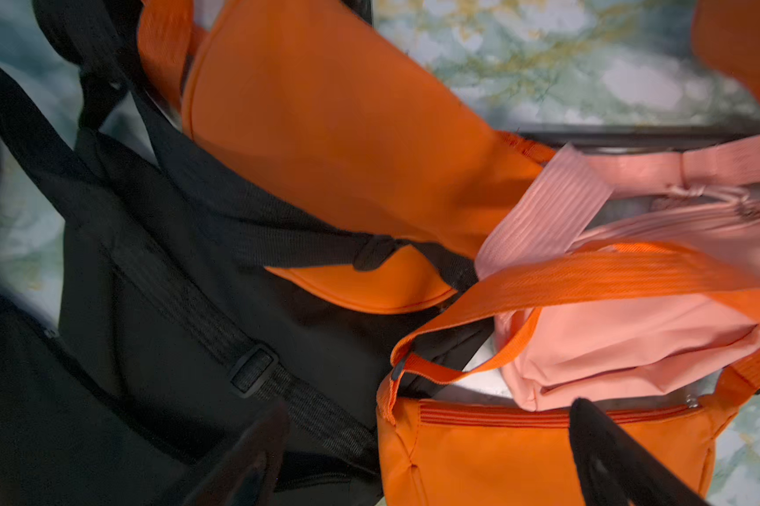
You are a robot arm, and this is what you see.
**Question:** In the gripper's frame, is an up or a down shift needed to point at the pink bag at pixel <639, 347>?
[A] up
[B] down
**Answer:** B

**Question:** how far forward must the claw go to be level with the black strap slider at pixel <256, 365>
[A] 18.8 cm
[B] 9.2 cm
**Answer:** B

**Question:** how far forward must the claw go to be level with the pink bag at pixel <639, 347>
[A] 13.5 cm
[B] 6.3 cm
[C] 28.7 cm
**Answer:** A

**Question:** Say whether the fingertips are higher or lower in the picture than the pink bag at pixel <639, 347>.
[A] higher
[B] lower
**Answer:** B

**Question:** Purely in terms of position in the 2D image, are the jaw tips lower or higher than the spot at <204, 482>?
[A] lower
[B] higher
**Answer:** B

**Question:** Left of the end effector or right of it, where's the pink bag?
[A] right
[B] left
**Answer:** A

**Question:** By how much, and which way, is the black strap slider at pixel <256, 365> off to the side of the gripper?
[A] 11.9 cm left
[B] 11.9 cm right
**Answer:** A

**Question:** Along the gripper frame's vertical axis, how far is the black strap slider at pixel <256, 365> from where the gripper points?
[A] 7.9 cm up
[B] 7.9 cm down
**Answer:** B

